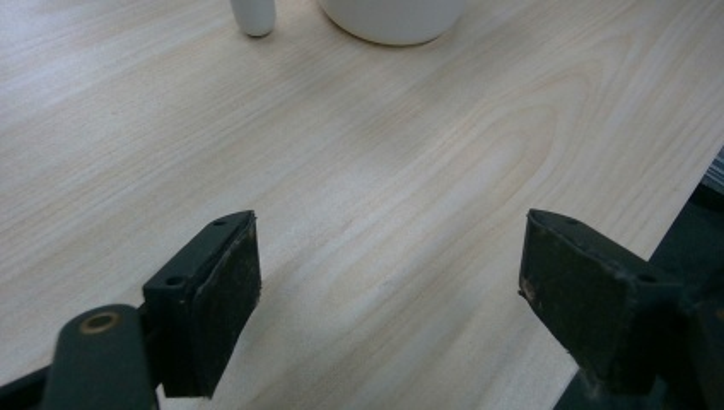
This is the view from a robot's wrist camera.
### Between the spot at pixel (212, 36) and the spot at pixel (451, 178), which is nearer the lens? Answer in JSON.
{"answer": "spot at pixel (451, 178)"}

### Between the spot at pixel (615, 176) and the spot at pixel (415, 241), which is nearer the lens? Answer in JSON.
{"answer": "spot at pixel (415, 241)"}

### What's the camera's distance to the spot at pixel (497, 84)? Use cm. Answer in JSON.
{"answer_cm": 16.5}

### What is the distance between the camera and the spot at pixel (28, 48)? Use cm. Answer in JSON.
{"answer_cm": 14.8}

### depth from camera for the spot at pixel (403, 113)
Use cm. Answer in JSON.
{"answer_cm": 15.2}

